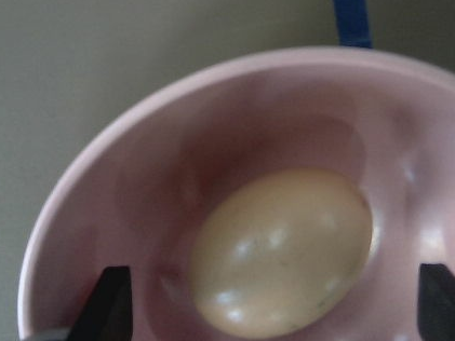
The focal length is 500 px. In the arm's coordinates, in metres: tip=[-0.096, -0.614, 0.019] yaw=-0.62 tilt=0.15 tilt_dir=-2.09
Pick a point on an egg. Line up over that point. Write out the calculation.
Egg: pixel (281, 250)
Where the gripper would land: (271, 280)
Offset right in the image ≈ 0.000 m
Offset up in the image ≈ 0.022 m
Image right, in the arm's axes = (cos(yaw), sin(yaw)) = (cos(-0.62), sin(-0.62)) = (0.814, -0.581)
Image up, in the arm's axes = (-sin(yaw), cos(yaw)) = (0.581, 0.814)
Move = offset right · image right + offset up · image up = 0.000 · (0.814, -0.581) + 0.022 · (0.581, 0.814) = (0.013, 0.018) m
Goal = tip + move = (-0.096, -0.614) + (0.013, 0.018) = (-0.083, -0.596) m
Length of the move = √(0.013² + 0.018²) = 0.022 m
Already lined up (within 0.02 m)? 0.022 ≥ 0.02, so no
